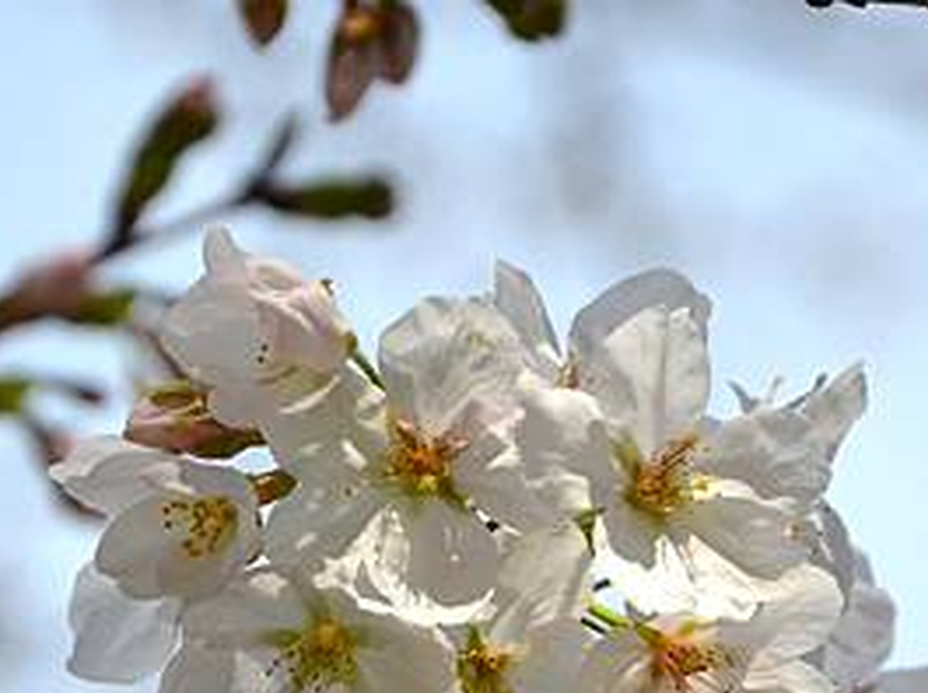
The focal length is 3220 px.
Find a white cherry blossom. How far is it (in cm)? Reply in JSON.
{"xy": [688, 463], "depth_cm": 34.2}
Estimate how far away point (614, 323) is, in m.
0.34
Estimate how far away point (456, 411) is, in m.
0.33
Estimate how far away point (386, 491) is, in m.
0.33
